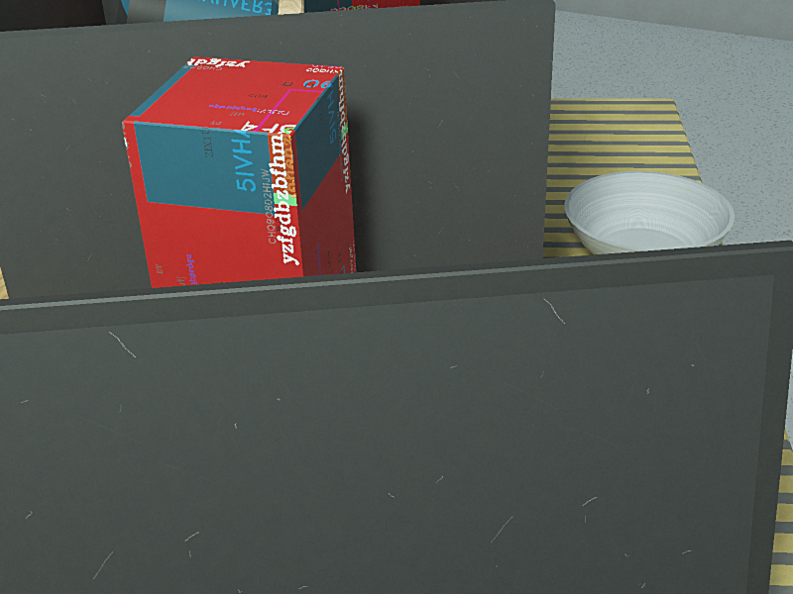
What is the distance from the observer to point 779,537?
0.538 metres

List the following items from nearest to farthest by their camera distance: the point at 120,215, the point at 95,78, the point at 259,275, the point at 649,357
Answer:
the point at 649,357
the point at 259,275
the point at 95,78
the point at 120,215

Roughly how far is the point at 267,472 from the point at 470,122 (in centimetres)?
26.7

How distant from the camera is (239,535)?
1.244 ft

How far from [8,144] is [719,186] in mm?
2410

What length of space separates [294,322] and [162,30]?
0.241 metres

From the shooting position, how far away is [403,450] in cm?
37.2

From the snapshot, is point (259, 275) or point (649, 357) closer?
point (649, 357)

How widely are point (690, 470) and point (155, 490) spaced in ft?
0.610

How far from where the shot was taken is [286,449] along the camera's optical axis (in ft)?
1.208

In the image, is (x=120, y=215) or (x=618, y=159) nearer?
(x=120, y=215)

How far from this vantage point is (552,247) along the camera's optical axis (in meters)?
0.775

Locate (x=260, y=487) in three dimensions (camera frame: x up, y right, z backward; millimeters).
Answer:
(-65, -46, -373)

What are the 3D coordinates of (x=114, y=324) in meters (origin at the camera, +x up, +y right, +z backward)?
(-0.009, -0.089, -0.347)

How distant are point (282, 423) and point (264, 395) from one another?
0.012 meters

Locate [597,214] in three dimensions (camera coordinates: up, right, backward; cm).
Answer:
(5.9, 14.3, -78.1)

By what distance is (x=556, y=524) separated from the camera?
0.389 meters

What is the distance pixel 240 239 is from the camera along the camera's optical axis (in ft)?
1.566

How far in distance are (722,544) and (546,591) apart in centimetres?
6.6

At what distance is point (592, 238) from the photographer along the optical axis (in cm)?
71.4

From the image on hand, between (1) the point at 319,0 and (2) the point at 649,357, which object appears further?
(1) the point at 319,0

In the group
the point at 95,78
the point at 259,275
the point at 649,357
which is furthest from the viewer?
the point at 95,78

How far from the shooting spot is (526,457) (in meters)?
0.377
